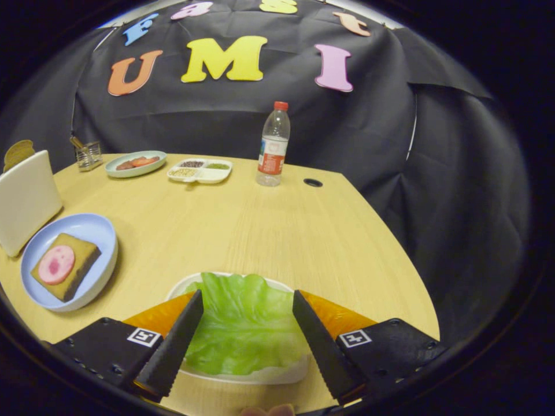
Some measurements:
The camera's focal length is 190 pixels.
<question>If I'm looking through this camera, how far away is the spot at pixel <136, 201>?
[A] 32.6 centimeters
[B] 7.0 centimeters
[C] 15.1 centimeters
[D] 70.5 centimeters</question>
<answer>[A] 32.6 centimeters</answer>
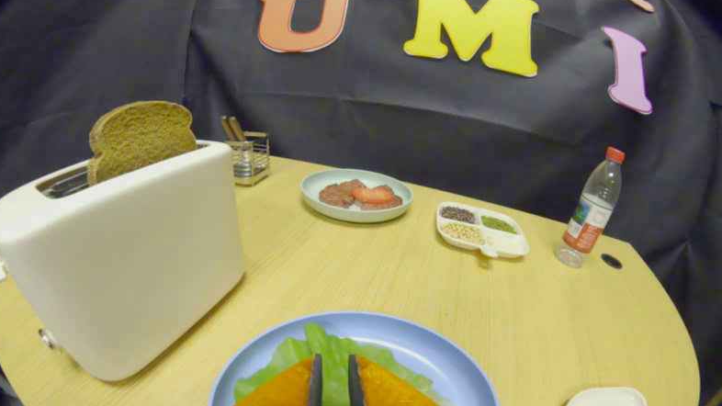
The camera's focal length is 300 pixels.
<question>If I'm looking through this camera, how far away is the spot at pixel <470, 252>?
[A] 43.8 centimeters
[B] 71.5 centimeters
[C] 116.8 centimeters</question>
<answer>[A] 43.8 centimeters</answer>
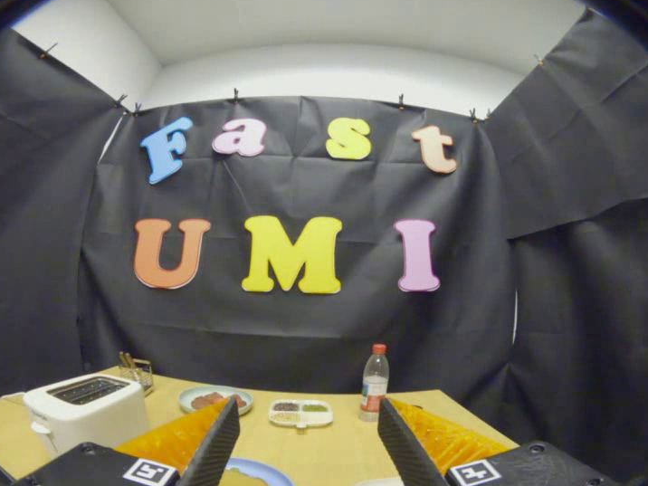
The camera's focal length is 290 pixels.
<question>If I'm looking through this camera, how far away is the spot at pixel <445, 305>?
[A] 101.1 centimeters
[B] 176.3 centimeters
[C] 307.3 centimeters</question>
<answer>[A] 101.1 centimeters</answer>
